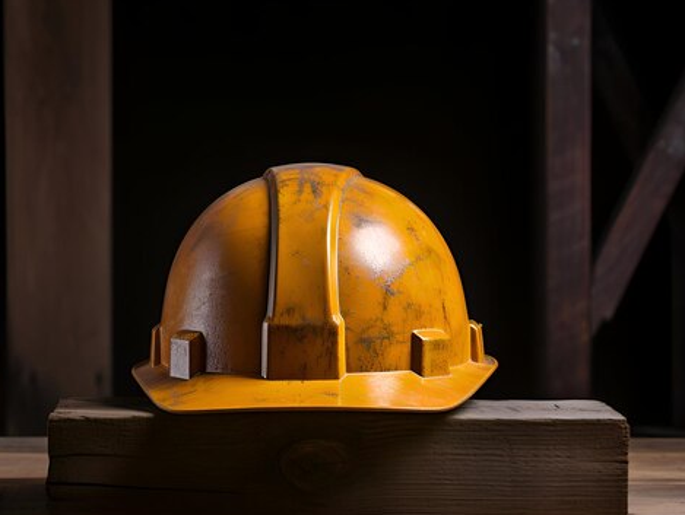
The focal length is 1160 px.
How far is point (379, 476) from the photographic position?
242 centimetres

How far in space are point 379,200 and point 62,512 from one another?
37.8 inches

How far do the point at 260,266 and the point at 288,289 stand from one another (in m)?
0.10

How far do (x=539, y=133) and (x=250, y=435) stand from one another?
1926mm

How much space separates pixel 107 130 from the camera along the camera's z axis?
384 centimetres

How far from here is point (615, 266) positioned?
392 cm

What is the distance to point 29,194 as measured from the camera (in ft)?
12.4

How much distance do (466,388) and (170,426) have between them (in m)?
0.63

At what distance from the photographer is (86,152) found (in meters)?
3.81

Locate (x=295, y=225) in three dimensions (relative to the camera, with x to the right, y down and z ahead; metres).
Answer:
(-0.10, -0.07, 2.47)

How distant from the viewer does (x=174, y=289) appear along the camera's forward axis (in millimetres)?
2644

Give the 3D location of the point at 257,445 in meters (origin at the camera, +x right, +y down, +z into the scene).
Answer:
(-0.18, 0.39, 2.40)

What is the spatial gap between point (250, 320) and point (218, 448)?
0.91 feet

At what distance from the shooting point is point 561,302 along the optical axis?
151 inches

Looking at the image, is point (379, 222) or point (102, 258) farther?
point (102, 258)

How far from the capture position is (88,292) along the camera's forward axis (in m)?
3.82

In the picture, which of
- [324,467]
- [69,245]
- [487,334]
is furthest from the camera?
[487,334]

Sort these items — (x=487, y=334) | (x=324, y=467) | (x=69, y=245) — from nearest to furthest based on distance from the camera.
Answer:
(x=324, y=467) → (x=69, y=245) → (x=487, y=334)

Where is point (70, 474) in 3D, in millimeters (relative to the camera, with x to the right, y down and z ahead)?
(-566, 453, 2396)

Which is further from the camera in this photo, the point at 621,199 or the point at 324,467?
the point at 621,199

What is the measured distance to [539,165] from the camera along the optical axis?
3.92 metres

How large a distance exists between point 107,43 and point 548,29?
4.75 ft
